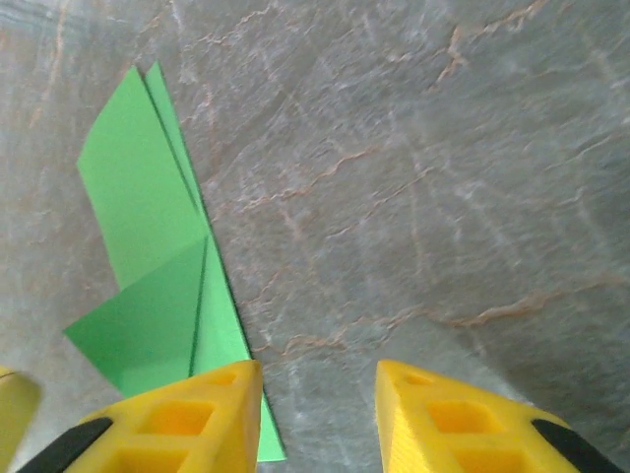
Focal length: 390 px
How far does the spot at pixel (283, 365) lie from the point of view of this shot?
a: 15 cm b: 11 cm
a

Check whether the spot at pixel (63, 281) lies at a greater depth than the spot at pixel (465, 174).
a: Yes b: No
a

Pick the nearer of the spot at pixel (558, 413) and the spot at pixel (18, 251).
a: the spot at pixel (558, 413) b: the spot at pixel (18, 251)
a

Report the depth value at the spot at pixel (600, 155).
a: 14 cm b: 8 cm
b

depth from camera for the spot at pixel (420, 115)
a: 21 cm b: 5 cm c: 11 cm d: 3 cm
c

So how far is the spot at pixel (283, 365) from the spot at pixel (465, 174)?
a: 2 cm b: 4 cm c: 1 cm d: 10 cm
d

